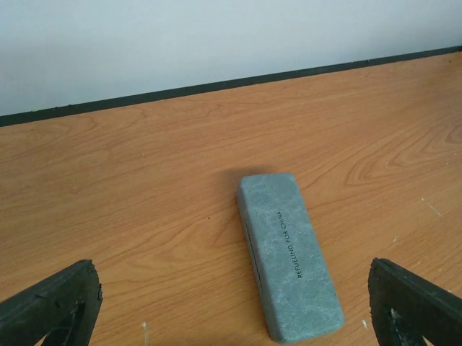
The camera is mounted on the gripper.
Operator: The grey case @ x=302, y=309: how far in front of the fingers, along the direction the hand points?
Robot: 100 mm.
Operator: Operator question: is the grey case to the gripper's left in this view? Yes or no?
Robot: No.
